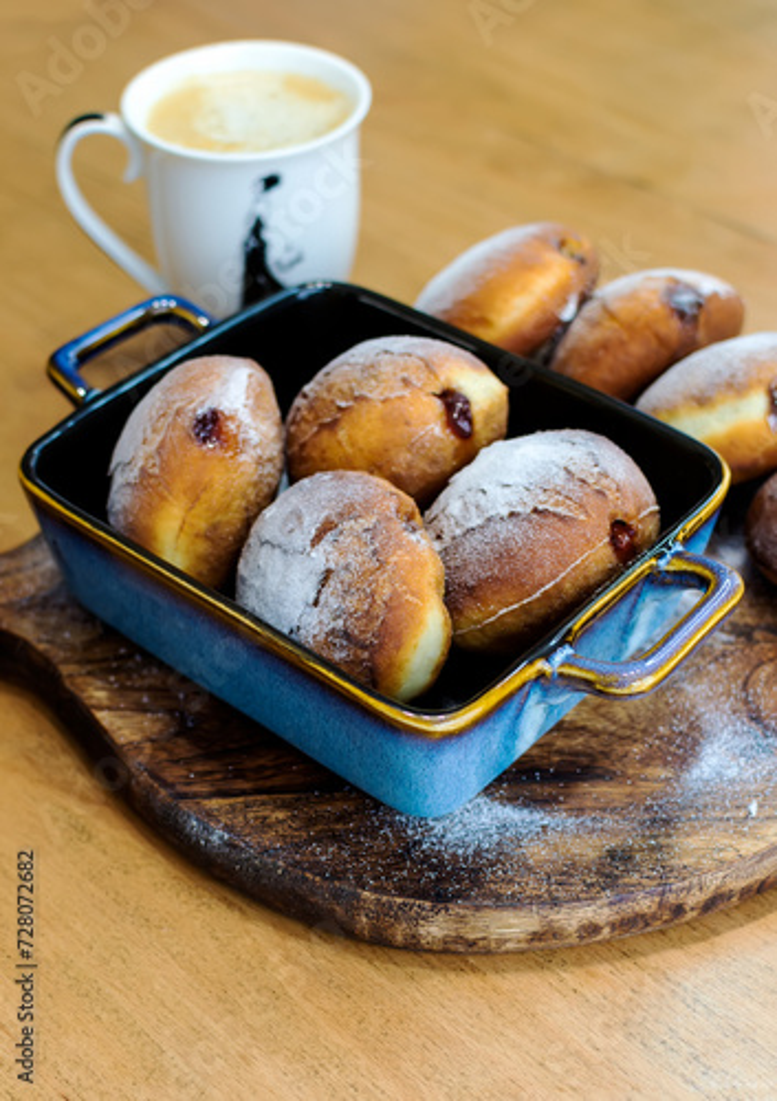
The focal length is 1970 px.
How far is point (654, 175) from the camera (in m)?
0.982
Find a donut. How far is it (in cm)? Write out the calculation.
Position in the image: (538, 533)
Opposite edges: (452, 613), (624, 452)
Size in pixels = √((624 - 452)² + (613 - 452)²) = 236 px
Actual size ≈ 7.8 cm
Depth = focal length · actual size / size in pixels = 1970 · 7.8 / 236 = 65.1 cm
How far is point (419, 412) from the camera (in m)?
0.686
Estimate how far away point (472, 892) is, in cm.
63.0
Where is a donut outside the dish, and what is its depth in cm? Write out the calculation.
Position in the image: (646, 329)
Opposite edges: (551, 366), (736, 291)
Size in pixels = √((736 - 551)² + (366 - 291)²) = 200 px
Actual size ≈ 7.7 cm
Depth = focal length · actual size / size in pixels = 1970 · 7.7 / 200 = 75.8 cm
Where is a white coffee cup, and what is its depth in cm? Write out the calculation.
Position in the image: (232, 190)
Opposite edges: (64, 201), (359, 175)
Size in pixels = √((359 - 64)² + (201 - 175)²) = 296 px
Actual size ≈ 12.5 cm
Depth = focal length · actual size / size in pixels = 1970 · 12.5 / 296 = 83.2 cm
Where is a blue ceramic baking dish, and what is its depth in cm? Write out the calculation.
Position in the image: (293, 674)
Opposite edges: (23, 463), (690, 648)
Size in pixels = √((690 - 23)² + (648 - 463)²) = 692 px
Actual size ≈ 23.1 cm
Depth = focal length · actual size / size in pixels = 1970 · 23.1 / 692 = 65.8 cm
